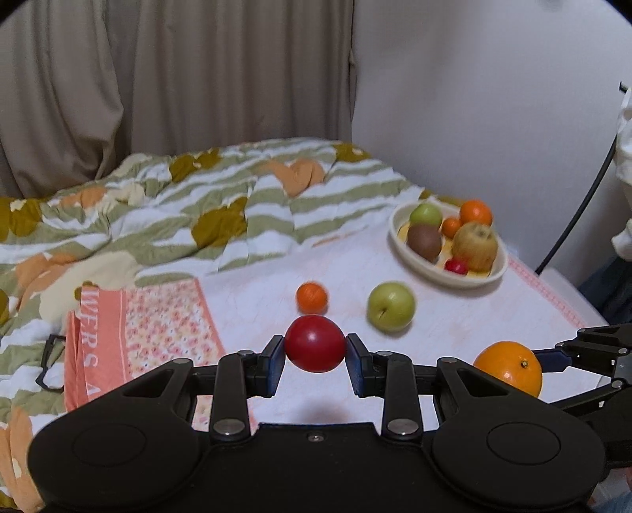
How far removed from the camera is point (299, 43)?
3.612 ft

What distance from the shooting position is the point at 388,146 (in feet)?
4.09

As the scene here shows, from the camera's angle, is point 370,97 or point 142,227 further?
point 370,97

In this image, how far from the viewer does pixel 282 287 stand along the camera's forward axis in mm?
364

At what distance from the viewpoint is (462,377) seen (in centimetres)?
9.0

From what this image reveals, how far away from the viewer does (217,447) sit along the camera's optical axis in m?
0.06

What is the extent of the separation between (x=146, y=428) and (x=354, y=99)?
1571 millimetres

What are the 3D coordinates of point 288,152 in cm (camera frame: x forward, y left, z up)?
(114.0, 11.6, 50.5)

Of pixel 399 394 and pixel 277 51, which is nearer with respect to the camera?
pixel 399 394

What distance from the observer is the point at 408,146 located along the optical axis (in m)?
1.14

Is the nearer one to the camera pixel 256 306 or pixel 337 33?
pixel 256 306

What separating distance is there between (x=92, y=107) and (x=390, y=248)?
1181 millimetres

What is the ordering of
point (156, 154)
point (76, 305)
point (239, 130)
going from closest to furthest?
1. point (76, 305)
2. point (156, 154)
3. point (239, 130)

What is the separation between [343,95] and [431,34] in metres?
0.60

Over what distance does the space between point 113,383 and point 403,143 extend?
1.29 metres

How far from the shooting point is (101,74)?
0.68 metres

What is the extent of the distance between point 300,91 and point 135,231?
3.585 feet

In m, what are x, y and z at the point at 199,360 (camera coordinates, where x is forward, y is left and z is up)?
(0.281, 0.122, -0.088)

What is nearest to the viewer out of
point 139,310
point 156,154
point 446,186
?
point 139,310

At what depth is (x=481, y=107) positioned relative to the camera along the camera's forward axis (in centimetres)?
77.3

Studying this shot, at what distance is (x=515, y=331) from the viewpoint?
329 mm

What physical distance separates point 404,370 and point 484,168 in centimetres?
104.3

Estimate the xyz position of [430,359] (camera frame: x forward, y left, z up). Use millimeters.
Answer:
(299, -125, -93)
